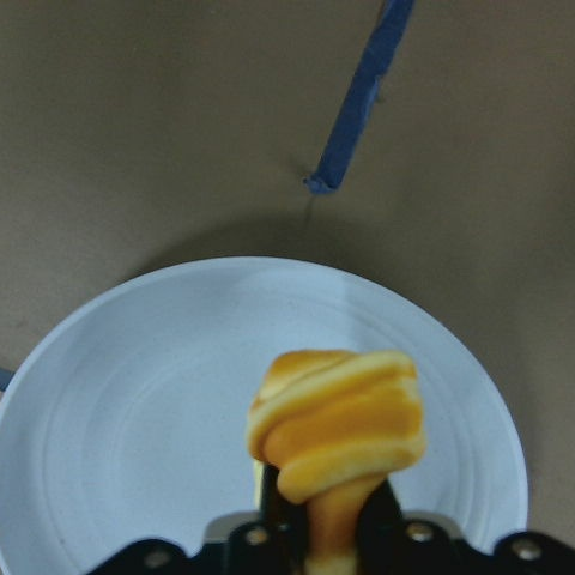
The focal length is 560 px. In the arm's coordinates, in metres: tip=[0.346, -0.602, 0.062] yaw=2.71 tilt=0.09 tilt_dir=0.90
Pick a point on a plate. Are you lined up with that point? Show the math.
Plate: pixel (116, 446)
Spot straight below the gripper: (313, 399)
Offset right in the picture ≈ -0.080 m
Offset up in the picture ≈ -0.018 m
Picture right, in the arm's axes = (cos(yaw), sin(yaw)) = (cos(2.71), sin(2.71)) = (-0.908, 0.418)
Picture up, in the arm's axes = (-sin(yaw), cos(yaw)) = (-0.418, -0.908)
Move = offset right * picture right + offset up * picture up = -0.080 * (-0.908, 0.418) + (-0.018) * (-0.418, -0.908) = (0.080, -0.017) m
Target = tip + move = (0.346, -0.602) + (0.080, -0.017) = (0.426, -0.619) m
Distance to move = sqrt(0.080^2 + (-0.017)^2) = 0.082 m
Lined up (within 0.02 m)? 0.082 >= 0.02, so no
